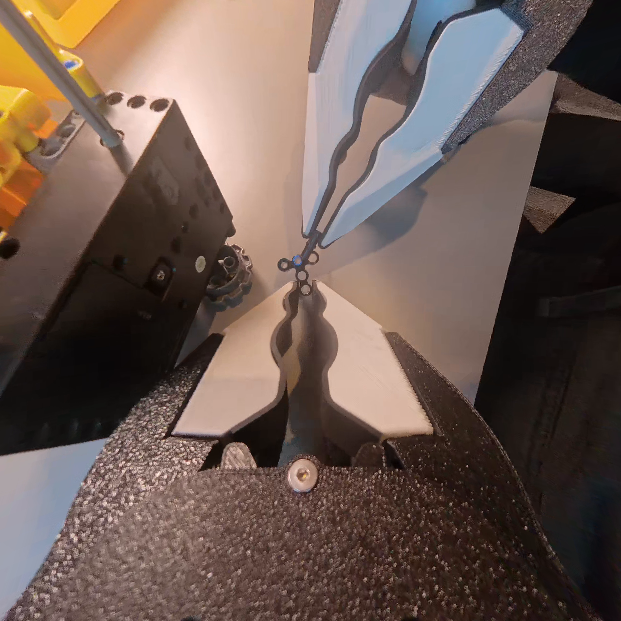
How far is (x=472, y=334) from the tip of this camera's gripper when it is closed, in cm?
10.2

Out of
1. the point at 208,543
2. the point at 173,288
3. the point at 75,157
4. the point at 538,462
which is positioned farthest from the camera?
the point at 538,462

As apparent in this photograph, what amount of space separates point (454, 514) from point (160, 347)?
0.338 ft

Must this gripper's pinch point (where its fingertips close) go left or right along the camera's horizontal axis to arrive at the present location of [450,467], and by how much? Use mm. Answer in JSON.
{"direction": "right", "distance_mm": 31}

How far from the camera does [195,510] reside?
4.7 centimetres

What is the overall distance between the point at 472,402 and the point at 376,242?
0.365ft

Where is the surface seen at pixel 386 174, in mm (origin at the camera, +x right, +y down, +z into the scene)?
(33, -59, 112)

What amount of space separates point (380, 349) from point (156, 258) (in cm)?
8.3

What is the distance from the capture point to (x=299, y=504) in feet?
0.159

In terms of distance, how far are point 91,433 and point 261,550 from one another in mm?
68

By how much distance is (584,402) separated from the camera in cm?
12.3

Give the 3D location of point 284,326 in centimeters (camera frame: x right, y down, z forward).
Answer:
(-1.0, 0.6, 10.3)

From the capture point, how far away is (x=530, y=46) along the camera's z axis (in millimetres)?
90

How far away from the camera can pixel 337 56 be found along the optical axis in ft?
0.329

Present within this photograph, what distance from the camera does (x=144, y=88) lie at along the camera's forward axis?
0.674 ft

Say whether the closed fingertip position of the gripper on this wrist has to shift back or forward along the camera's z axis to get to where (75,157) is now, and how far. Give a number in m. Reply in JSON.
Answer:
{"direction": "back", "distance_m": 0.078}

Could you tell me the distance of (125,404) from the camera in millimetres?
90

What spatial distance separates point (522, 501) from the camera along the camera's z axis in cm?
5.2

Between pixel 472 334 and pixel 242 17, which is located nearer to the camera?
pixel 472 334

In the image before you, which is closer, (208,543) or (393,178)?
(208,543)

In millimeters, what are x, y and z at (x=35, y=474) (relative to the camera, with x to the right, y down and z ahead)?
(-149, 88, 140)

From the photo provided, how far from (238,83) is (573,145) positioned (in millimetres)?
325

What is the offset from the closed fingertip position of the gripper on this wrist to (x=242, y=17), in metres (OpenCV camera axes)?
(-0.058, -0.237, 0.071)

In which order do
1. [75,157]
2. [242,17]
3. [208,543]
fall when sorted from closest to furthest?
[208,543]
[75,157]
[242,17]

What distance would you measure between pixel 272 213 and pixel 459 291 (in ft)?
0.436

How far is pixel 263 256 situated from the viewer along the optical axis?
0.562ft

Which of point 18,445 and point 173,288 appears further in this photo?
point 173,288
